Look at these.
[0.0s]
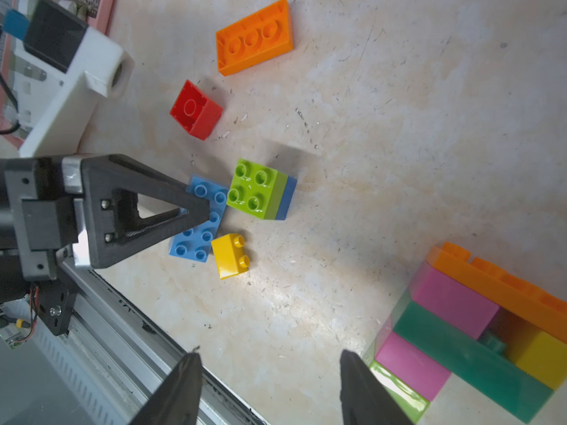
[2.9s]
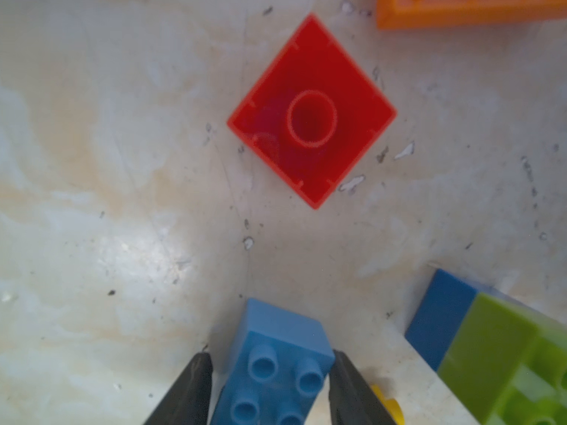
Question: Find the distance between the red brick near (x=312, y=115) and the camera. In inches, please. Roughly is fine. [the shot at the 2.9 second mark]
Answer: About 3 in

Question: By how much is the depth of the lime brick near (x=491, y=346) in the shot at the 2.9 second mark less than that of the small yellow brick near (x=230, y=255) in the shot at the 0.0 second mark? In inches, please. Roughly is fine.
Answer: 5 in

